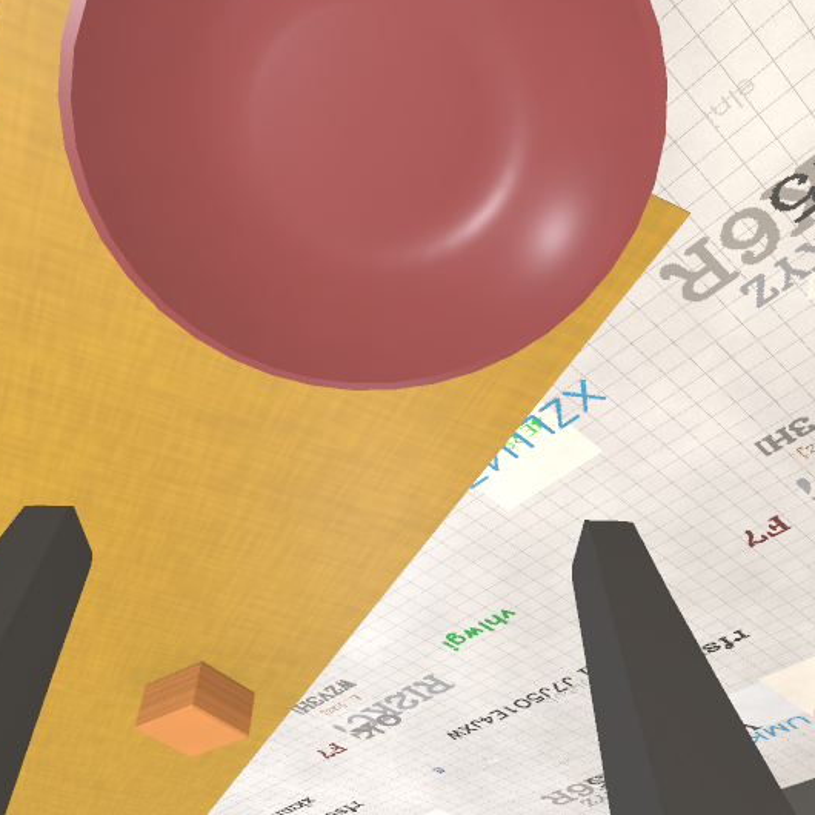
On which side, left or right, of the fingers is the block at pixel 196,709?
Left, as far as I can tell.

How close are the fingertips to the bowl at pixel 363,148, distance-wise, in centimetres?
Distance is 13.9 centimetres.

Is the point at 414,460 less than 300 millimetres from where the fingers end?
Yep.

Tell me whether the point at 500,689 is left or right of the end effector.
Pretty sure it's right.

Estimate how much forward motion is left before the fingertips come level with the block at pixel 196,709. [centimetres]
11.3 centimetres from the fingertips.

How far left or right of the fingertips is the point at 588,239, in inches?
About 2.5 inches right, I think.

